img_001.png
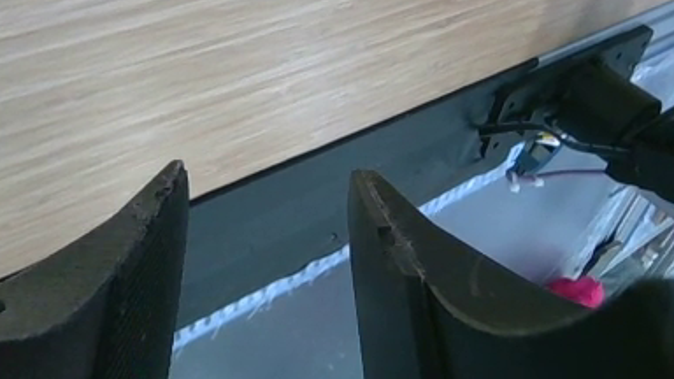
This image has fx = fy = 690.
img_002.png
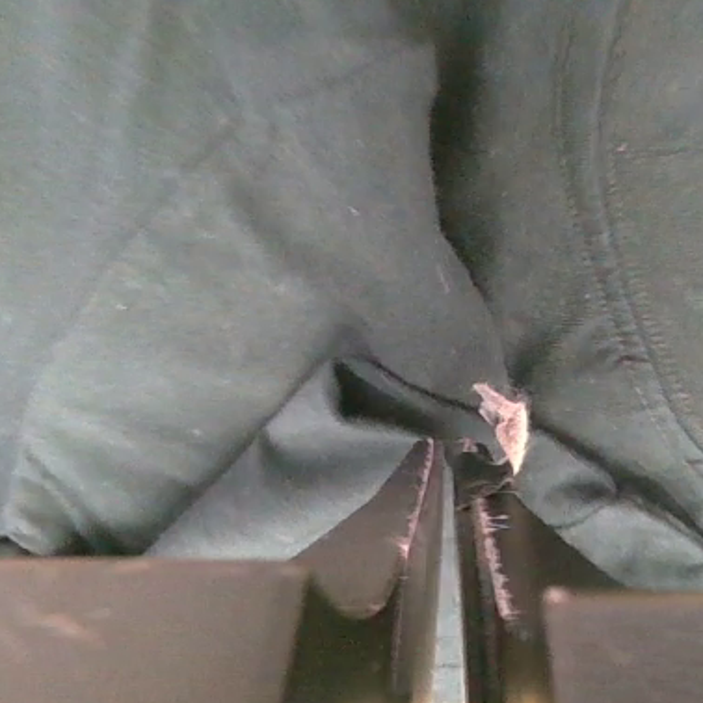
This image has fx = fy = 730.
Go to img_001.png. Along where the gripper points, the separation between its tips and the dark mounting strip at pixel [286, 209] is 131mm.
